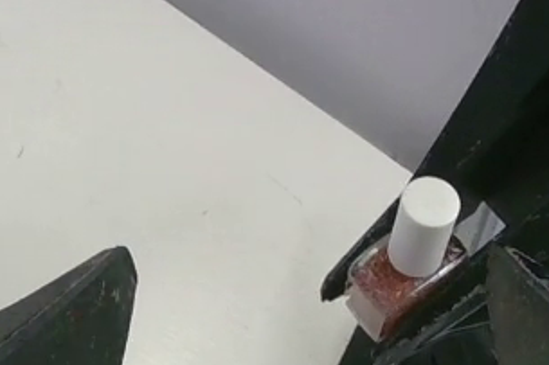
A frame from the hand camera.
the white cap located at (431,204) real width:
15 millimetres
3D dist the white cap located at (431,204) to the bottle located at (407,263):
22 millimetres
